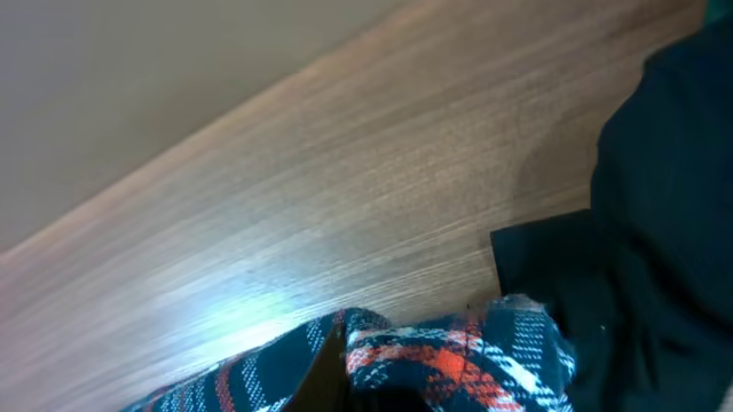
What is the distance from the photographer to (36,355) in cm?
45.4

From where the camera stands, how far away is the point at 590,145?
0.267 meters

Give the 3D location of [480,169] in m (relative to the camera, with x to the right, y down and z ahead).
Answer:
(0.093, -0.028, 0.294)

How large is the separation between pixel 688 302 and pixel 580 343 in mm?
52

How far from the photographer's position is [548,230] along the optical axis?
0.853 ft

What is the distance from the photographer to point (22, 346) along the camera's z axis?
467 millimetres

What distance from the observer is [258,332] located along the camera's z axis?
34.1 cm

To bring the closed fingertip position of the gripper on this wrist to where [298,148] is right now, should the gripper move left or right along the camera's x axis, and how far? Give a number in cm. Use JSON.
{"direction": "left", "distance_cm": 6.3}

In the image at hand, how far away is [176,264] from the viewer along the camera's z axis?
395mm

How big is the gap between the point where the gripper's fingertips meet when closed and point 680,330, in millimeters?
170

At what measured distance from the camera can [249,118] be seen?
39.6 cm

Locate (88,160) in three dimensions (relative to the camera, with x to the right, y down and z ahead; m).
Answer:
(-0.296, -0.048, 0.397)

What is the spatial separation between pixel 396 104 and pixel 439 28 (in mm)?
79

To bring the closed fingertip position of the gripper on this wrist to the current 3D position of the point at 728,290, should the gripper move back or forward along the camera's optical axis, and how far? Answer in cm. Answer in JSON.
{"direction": "forward", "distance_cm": 6.3}

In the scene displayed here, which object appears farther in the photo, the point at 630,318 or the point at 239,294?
the point at 239,294

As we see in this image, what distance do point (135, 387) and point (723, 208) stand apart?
49.2cm

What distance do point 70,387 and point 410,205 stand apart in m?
0.442

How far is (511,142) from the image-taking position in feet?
0.949

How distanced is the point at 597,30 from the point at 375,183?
20.9cm

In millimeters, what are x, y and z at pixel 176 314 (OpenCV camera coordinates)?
(-192, 113, 382)

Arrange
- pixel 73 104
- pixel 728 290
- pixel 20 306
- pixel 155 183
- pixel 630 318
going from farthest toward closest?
pixel 20 306 → pixel 155 183 → pixel 73 104 → pixel 630 318 → pixel 728 290

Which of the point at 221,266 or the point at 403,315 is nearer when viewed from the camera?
the point at 403,315

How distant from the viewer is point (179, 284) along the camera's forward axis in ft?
1.273

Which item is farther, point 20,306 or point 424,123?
point 20,306

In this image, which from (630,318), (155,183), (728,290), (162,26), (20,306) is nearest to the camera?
(728,290)

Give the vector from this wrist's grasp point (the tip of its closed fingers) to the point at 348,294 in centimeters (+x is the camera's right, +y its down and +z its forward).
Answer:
(-1.2, 4.1, 22.0)

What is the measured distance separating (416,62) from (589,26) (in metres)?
0.137
